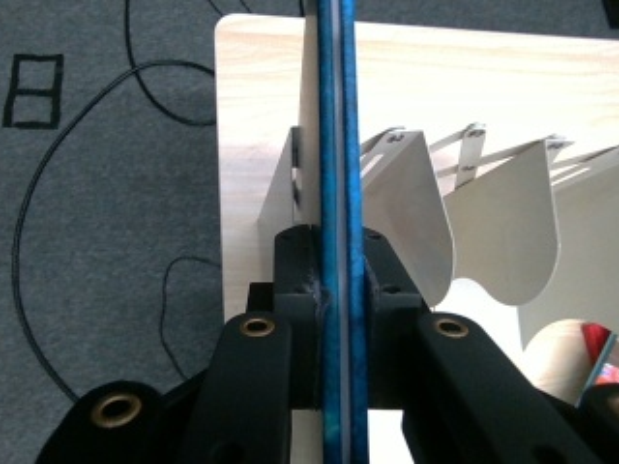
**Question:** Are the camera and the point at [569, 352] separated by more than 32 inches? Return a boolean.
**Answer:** false

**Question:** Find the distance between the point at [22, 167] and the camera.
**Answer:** 95.0 centimeters.

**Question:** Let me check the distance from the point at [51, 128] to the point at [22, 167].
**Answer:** Roughly 11.5 centimeters.

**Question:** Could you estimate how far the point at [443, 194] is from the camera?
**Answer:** Roughly 38.2 centimeters.

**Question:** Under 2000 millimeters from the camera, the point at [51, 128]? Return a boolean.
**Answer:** true

